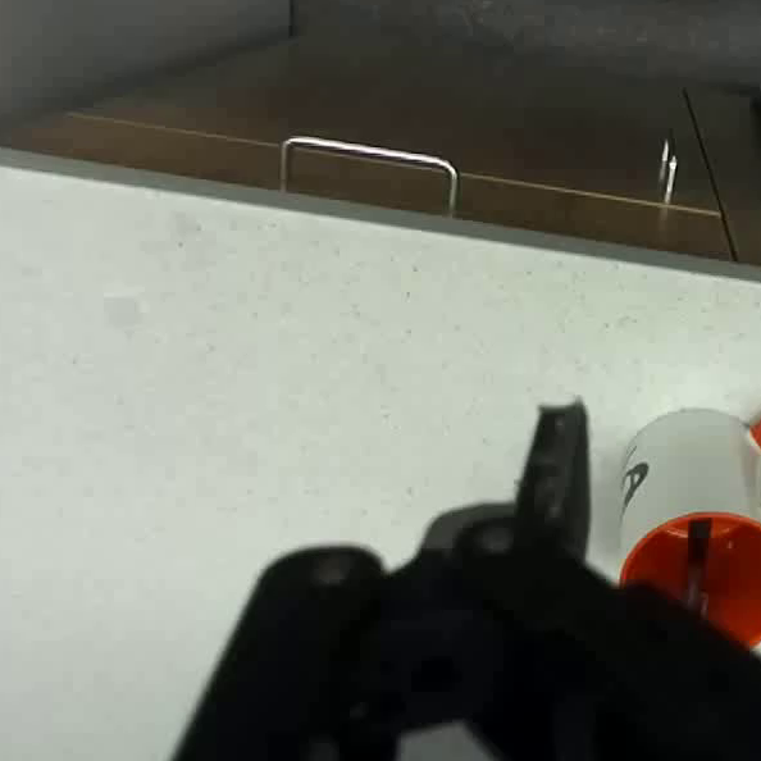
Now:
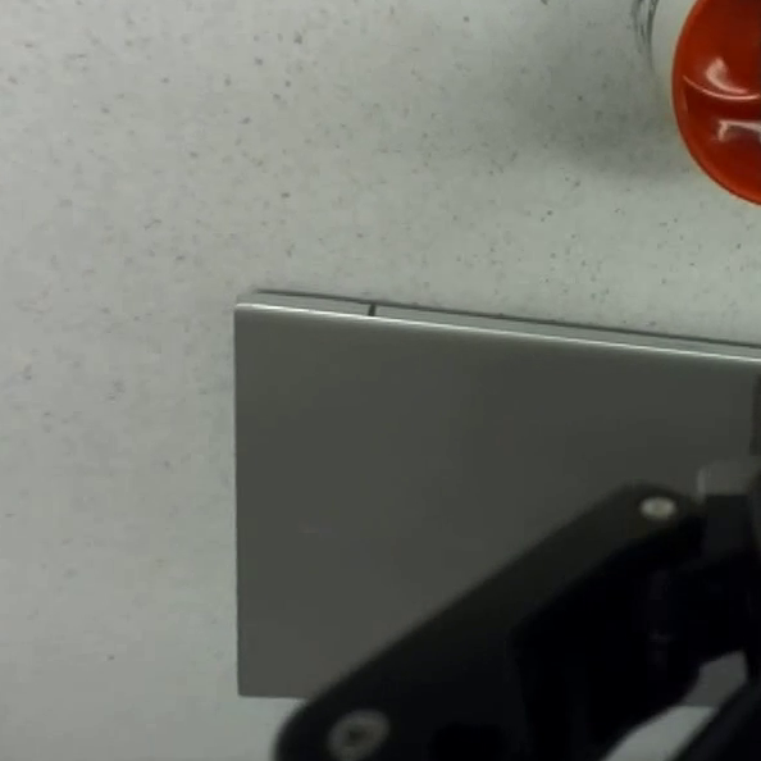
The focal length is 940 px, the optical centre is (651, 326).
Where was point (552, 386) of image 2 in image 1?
hidden
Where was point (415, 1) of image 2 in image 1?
[483, 472]
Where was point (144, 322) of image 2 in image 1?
hidden
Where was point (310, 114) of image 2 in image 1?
[413, 532]
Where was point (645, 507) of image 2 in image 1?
on the gripper
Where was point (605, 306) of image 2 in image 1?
hidden
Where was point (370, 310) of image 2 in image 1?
hidden
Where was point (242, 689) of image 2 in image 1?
out of view
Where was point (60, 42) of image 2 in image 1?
[267, 490]
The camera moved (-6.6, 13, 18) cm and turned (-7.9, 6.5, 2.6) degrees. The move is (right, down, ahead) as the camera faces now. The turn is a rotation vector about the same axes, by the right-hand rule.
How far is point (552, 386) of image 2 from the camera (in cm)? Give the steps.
In image 1: hidden, so can't triangulate
Depth by eye: about 40.5 cm
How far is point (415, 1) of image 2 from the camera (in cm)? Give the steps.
In image 1: (483, 472)
Lens distortion: small
Without the rotation = (483, 472) rotated by (7.9, -6.5, -2.6) degrees = (377, 353)
Disparity in y = 353 - 1 = 352 px
Pixels from centre = 353 - 326 = 27 px
Depth = (focal length * move down - pixels from centre * move ahead) / disparity = (940 * 13 - 27 * 18) / 352 = (12220 - 486) / 352 = 11734 / 352 = 33.3 cm
